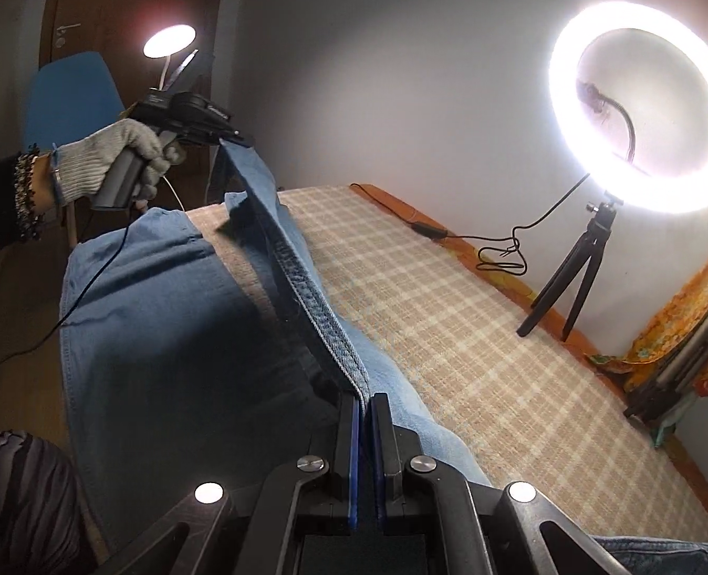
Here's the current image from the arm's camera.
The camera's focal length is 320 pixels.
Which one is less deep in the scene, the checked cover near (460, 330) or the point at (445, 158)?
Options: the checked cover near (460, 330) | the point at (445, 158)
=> the checked cover near (460, 330)
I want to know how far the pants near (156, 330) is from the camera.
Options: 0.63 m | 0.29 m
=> 0.29 m
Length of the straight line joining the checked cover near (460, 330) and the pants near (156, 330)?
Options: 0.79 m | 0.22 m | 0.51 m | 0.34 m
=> 0.34 m
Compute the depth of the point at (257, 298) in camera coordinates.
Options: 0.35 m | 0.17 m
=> 0.35 m
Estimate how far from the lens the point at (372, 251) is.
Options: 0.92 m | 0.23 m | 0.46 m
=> 0.46 m
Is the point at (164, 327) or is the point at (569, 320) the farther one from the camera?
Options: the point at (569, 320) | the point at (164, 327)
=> the point at (569, 320)
